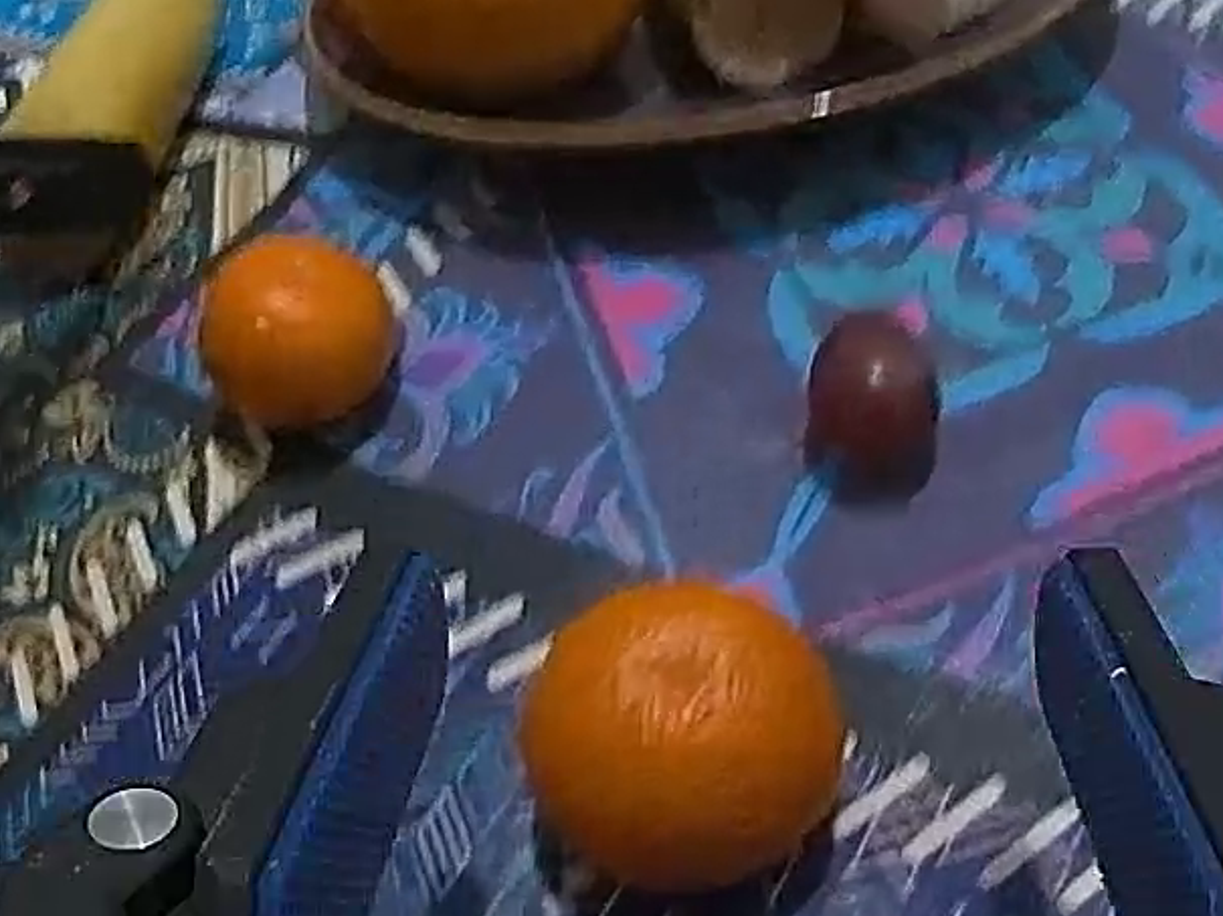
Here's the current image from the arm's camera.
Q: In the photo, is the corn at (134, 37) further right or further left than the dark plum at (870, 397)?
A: left
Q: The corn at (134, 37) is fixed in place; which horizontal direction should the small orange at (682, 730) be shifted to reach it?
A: left
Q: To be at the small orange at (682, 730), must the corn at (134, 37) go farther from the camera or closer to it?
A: closer
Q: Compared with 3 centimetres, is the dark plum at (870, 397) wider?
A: No
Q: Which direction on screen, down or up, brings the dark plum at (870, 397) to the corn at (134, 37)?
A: up
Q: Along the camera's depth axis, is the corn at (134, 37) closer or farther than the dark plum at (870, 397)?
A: farther
